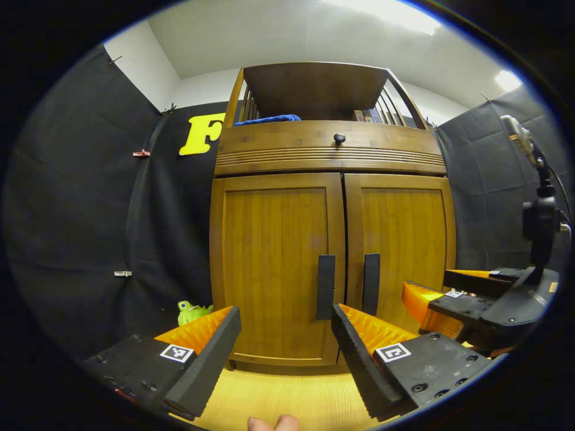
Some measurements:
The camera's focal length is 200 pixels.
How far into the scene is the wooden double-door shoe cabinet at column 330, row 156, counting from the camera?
15.6 inches

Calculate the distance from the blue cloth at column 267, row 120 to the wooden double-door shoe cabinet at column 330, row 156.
9.3 inches

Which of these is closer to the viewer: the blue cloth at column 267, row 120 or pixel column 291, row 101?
The blue cloth at column 267, row 120

